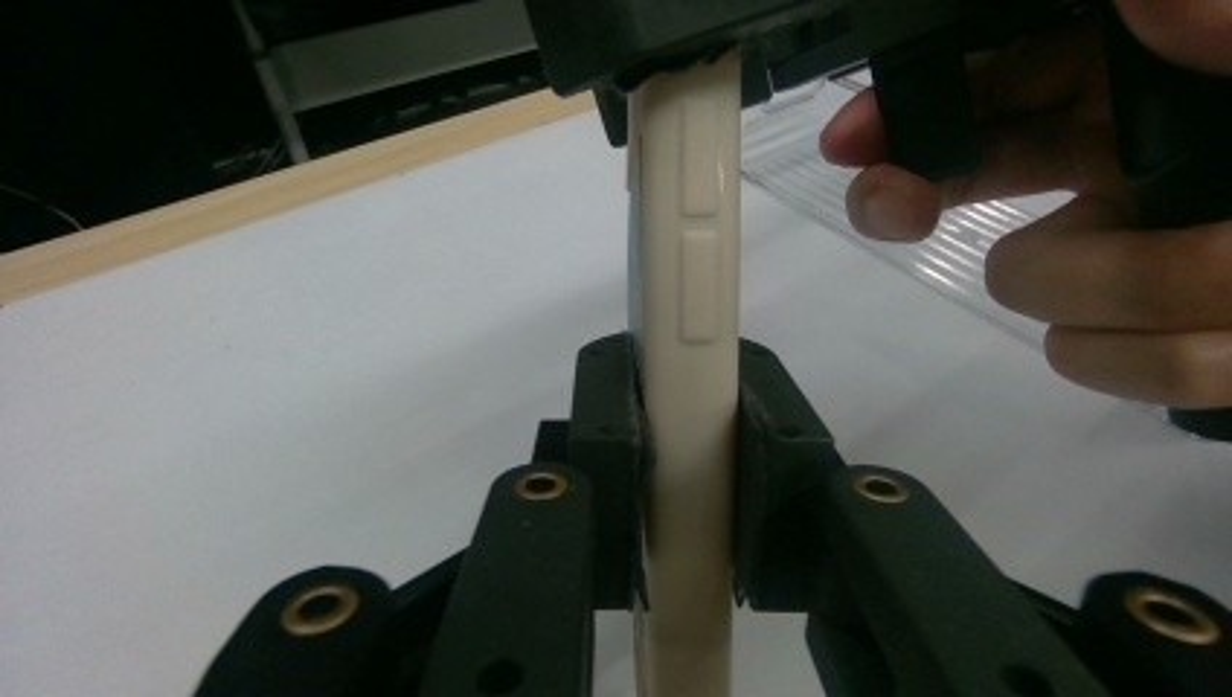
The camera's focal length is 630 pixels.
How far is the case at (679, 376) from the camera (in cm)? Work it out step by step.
Actual span: about 1.3 cm
Edges: (640, 376), (736, 376)
Span in pixels = 736 - 640 = 96 px
Depth = focal length * actual span / span in pixels = 630 * 1.3 / 96 = 8.5 cm
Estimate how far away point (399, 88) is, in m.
1.74
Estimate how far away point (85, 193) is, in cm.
122.4
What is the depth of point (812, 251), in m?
0.31
